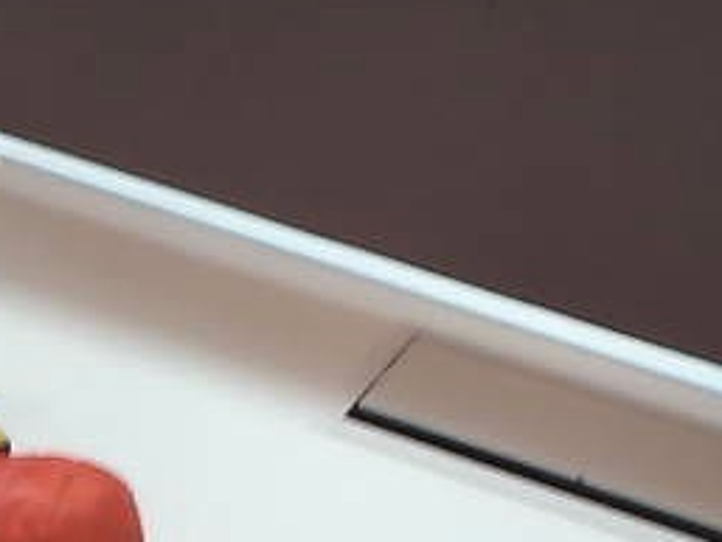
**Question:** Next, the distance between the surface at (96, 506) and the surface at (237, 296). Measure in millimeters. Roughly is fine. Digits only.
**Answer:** 277

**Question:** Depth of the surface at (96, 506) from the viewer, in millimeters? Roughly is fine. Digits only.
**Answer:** 460

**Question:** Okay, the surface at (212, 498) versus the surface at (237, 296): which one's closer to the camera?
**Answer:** surface at (212, 498)

